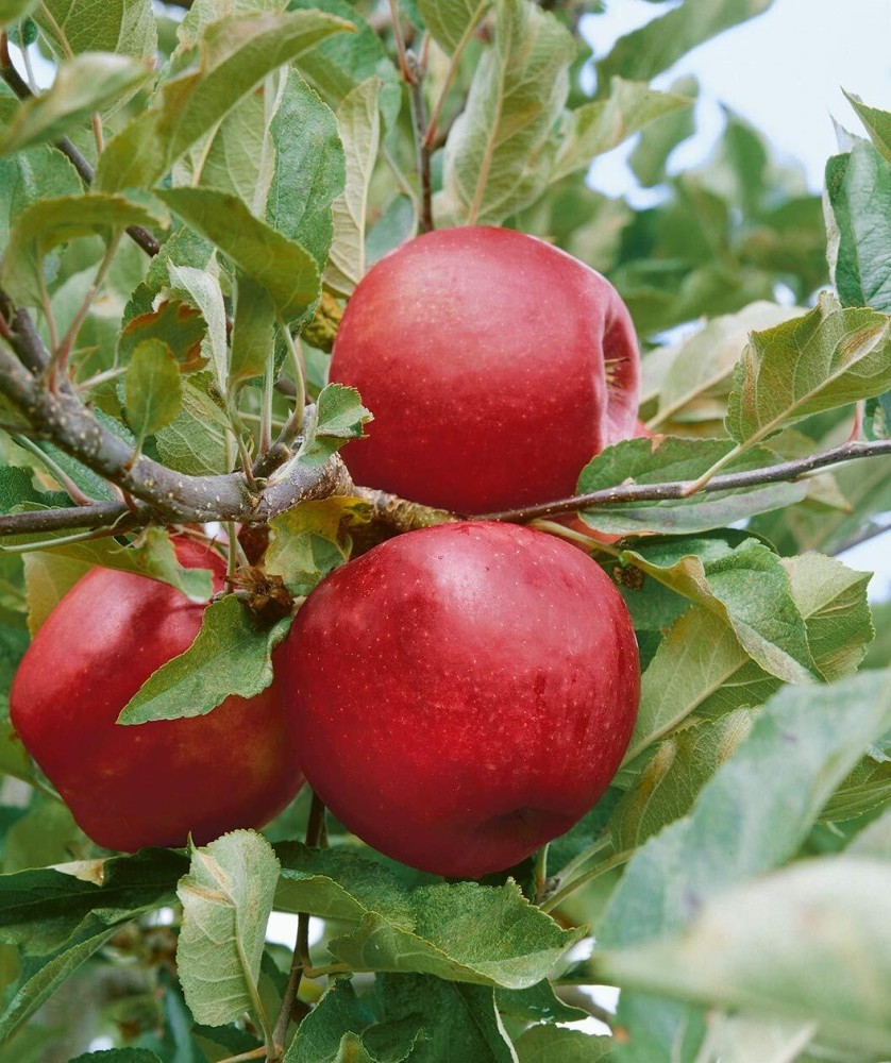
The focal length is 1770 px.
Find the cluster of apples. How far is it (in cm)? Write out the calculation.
Pixel: (404, 626)
Endpoints: (133, 849), (622, 307)
Apparent span = √((622 − 133)² + (849 − 307)²) = 730 px
True span ≈ 16.8 cm
Depth = focal length × true span ÷ apparent span = 1770 × 16.8 ÷ 730 = 40.7 cm
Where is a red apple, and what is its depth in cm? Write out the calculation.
Pixel: (464, 694)
Endpoints: (323, 799), (607, 579)
Apparent span = √((607 − 323)² + (799 − 579)²) = 359 px
True span ≈ 7.7 cm
Depth = focal length × true span ÷ apparent span = 1770 × 7.7 ÷ 359 = 38.0 cm
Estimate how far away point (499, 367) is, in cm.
41.1
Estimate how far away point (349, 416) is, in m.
0.37
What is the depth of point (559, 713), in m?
0.37
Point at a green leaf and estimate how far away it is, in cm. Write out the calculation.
Pixel: (422, 921)
Endpoints: (282, 882), (558, 957)
Apparent span = √((558 − 282)² + (957 − 882)²) = 286 px
True span ≈ 6.1 cm
Depth = focal length × true span ÷ apparent span = 1770 × 6.1 ÷ 286 = 37.8 cm
